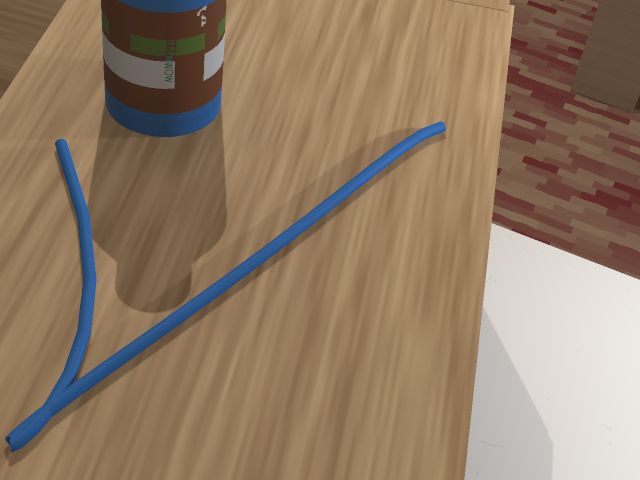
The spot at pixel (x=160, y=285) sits 49 centimeters from the camera.
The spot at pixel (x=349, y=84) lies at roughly 61 centimeters from the camera.
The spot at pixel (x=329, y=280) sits 50 centimeters from the camera.
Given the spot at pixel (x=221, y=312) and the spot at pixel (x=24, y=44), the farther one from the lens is the spot at pixel (x=24, y=44).
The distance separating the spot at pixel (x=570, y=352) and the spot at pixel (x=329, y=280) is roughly 33 centimeters.
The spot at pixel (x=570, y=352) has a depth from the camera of 78 centimeters.
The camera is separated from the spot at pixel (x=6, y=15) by 78 centimeters.
